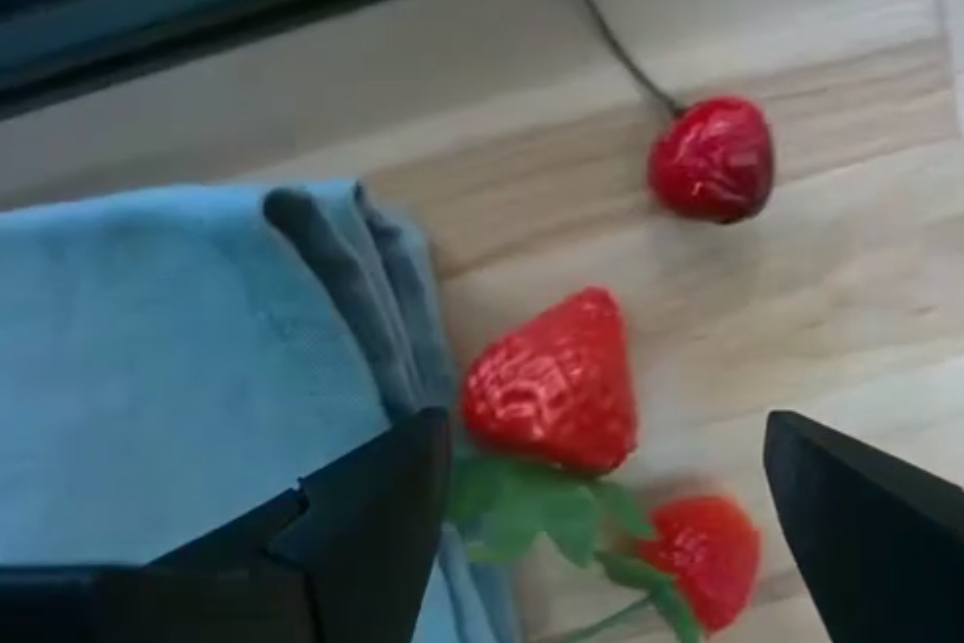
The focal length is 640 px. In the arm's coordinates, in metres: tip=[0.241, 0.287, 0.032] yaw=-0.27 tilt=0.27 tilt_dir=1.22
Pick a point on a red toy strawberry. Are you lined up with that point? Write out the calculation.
Red toy strawberry: pixel (553, 381)
Going straight down, the gripper lands at: (610, 435)
Gap right in the image ≈ -0.010 m
Gap up in the image ≈ 0.010 m
Image right, in the arm's axes = (cos(yaw), sin(yaw)) = (cos(-0.27), sin(-0.27)) = (0.964, -0.267)
Image up, in the arm's axes = (-sin(yaw), cos(yaw)) = (0.267, 0.964)
Move = gap right × image right + gap up × image up = -0.010 × (0.964, -0.267) + 0.010 × (0.267, 0.964) = (-0.007, 0.012) m
Target = tip + move = (0.241, 0.287) + (-0.007, 0.012) = (0.234, 0.299) m
Distance to move = √((-0.007)² + 0.012²) = 0.014 m
Lined up (within 0.02 m)? 0.014 < 0.02, so yes
